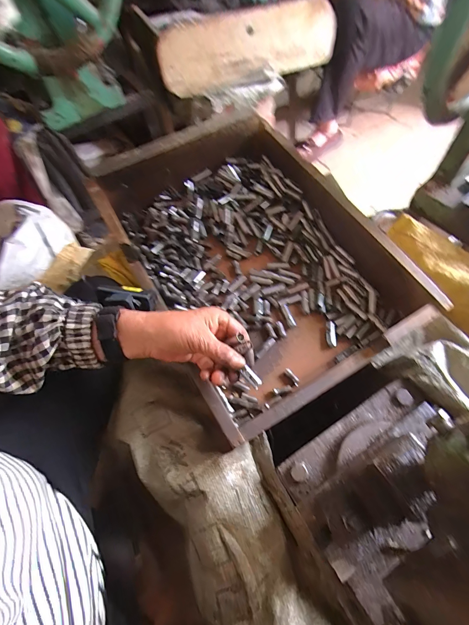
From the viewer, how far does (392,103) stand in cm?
136.3

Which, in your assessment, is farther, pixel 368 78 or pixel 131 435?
pixel 368 78

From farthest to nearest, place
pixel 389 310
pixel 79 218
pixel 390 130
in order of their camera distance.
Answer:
pixel 390 130, pixel 79 218, pixel 389 310

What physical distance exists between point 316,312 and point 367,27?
110.3cm

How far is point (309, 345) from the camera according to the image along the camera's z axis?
18.62 inches

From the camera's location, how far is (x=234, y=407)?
0.430 meters

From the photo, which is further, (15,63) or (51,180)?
(51,180)

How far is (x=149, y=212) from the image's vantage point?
0.544m

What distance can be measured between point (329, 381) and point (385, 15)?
128.1 centimetres

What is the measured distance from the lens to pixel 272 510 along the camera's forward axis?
0.373 metres

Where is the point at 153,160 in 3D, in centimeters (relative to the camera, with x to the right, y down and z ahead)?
(-13.0, -24.5, 49.8)

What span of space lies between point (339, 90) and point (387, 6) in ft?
0.815

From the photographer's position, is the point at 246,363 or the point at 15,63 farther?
the point at 15,63

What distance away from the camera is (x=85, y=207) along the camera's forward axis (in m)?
1.015

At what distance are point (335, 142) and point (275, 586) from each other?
4.836 ft

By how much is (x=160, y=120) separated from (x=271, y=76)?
0.362 meters

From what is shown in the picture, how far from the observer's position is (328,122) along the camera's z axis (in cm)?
120.8

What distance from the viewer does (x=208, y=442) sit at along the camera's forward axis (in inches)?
16.40

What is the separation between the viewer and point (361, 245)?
475mm

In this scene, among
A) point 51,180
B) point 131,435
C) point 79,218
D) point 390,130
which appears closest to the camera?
point 131,435

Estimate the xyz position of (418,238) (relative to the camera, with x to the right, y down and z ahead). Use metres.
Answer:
(0.342, -0.137, 0.576)

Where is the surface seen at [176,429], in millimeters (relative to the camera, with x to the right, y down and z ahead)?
(-79, 159, 422)

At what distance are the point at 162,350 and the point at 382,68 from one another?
1.450 metres
